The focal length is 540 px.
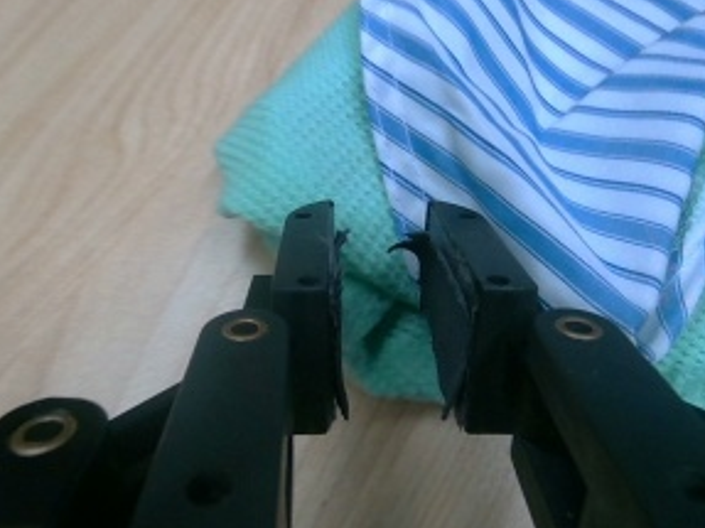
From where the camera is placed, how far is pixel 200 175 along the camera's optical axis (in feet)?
0.455

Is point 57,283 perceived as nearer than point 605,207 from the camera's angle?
No

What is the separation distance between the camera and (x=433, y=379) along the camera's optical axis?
10.3cm

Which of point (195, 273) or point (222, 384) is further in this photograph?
point (195, 273)

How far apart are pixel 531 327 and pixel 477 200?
0.042m

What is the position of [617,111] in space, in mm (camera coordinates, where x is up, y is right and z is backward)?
(33, 57, -114)

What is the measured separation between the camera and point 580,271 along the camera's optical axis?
101 mm

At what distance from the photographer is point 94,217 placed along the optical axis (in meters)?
0.136

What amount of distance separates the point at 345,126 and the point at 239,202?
0.027 m

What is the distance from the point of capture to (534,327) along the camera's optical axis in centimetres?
7.5

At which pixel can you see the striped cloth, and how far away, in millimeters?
(563, 97), 121 millimeters

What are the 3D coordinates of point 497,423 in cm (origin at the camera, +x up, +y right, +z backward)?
(-2.4, 2.2, -8.0)

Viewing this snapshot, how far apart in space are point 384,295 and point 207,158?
6.8cm

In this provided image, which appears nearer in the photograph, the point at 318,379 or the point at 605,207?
the point at 318,379

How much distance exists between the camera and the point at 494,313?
0.250 ft

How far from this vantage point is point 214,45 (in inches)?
6.16

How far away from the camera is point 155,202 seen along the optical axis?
0.447ft
